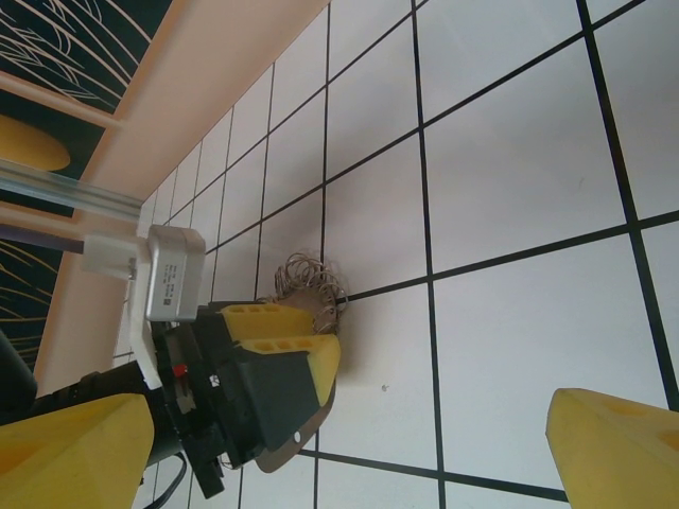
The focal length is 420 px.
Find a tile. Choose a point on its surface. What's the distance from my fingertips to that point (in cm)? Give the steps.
Where the fingertips would meet: at (348, 413), depth ≈ 9.3 cm
Tile: at (520, 167), depth ≈ 20.7 cm
Ahead = object depth − fingertip depth = 20.7 − 9.3 = 11.4 cm
Right of the fingertips ≈ 8.8 cm
Down from the fingertips ≈ -8.0 cm
Total distance = √(ahead² + right² + down²) = √(11.4² + 8.8² + (-8.0)²) = 16.5 cm
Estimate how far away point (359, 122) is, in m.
0.321
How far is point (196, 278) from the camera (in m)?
0.205
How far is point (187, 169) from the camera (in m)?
0.648
